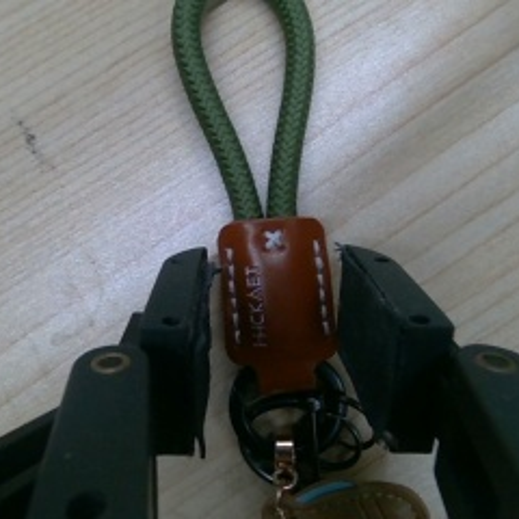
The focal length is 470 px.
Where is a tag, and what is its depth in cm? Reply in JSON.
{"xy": [275, 277], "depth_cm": 8.9}
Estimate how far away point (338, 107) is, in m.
0.114
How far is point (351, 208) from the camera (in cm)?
11.4
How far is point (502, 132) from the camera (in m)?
0.111
